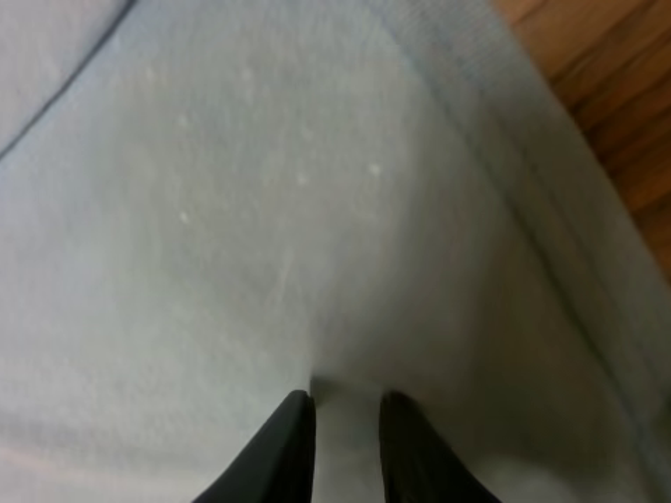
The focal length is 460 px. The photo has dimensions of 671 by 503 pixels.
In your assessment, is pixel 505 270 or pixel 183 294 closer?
pixel 505 270

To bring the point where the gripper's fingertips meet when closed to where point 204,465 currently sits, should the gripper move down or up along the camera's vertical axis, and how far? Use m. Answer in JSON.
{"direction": "down", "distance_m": 0.021}

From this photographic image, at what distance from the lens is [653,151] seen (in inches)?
2.72

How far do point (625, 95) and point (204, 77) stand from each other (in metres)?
0.070

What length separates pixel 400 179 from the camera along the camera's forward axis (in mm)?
77

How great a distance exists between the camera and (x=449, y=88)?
7.2 cm

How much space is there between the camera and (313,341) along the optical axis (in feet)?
0.305

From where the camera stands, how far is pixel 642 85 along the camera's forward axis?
2.67 inches

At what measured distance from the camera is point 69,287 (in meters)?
0.109

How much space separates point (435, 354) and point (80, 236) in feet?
0.267

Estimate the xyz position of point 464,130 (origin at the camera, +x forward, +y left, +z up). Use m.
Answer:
(0.072, -0.021, 0.019)

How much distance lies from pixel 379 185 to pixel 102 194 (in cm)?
6.0

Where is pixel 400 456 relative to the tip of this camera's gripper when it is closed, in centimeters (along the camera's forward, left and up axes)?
(-2.2, -0.8, 0.1)

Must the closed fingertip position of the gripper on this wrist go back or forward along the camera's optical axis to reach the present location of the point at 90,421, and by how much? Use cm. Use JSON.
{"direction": "forward", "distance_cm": 2.6}

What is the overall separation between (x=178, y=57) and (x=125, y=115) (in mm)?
17

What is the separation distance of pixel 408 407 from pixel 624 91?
64 mm

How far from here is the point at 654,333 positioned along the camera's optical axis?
7.3 cm

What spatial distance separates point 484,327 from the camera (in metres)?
0.081

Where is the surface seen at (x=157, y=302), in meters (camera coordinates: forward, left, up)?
(0.101, 0.039, -0.011)

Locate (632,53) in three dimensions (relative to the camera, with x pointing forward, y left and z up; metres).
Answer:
(0.067, -0.045, 0.030)

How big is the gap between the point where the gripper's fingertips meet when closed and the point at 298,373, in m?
0.013

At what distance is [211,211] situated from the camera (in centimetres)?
8.9

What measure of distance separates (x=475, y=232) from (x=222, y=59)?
0.054 metres

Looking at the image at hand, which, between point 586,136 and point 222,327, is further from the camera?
point 222,327
